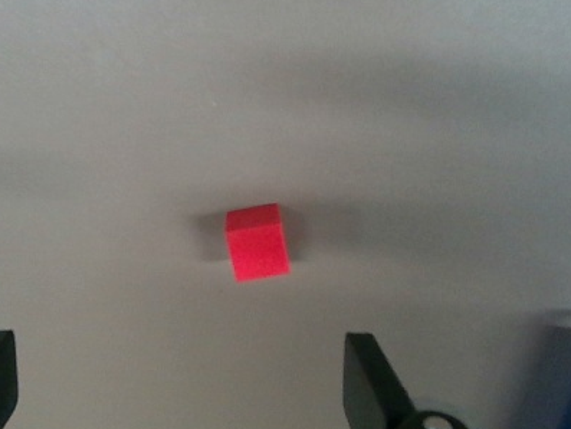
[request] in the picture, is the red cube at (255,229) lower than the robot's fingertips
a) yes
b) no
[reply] b)
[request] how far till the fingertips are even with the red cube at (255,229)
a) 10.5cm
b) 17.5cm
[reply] b)
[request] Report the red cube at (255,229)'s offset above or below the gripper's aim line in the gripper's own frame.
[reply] 0.3cm up
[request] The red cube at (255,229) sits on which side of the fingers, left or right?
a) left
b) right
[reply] b)
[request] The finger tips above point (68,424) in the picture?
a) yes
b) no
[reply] a)
